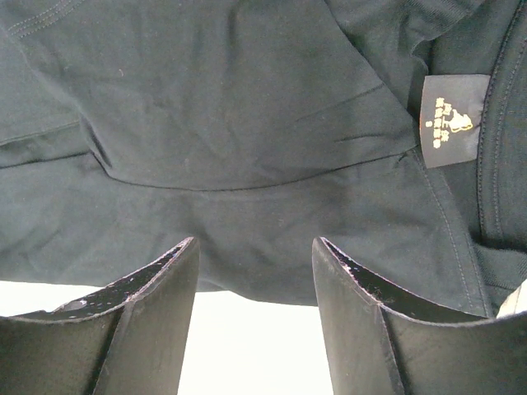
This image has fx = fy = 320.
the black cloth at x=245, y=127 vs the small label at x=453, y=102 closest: small label
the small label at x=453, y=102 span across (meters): 0.031
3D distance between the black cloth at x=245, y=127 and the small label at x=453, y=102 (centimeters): 11.5
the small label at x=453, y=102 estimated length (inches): 1.8
